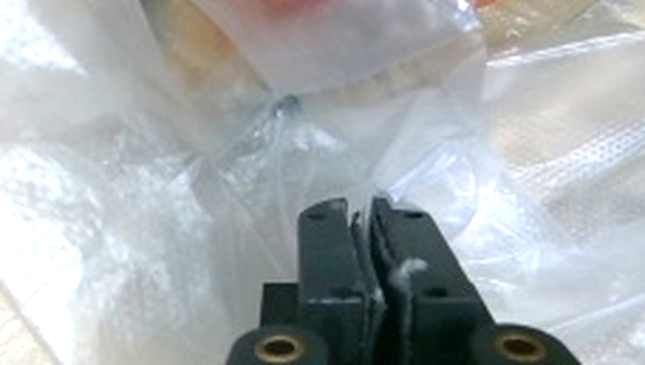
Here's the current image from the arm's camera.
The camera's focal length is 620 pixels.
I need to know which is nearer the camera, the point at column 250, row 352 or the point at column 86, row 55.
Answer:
point at column 250, row 352
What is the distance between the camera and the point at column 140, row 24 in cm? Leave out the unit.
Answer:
12.8
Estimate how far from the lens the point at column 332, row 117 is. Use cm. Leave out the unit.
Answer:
13.2
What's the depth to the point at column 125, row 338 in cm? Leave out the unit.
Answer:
10.1
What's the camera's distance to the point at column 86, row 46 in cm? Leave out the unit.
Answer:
12.4
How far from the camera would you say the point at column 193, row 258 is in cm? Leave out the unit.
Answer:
11.2
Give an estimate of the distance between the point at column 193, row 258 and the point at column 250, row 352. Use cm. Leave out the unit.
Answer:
4.6
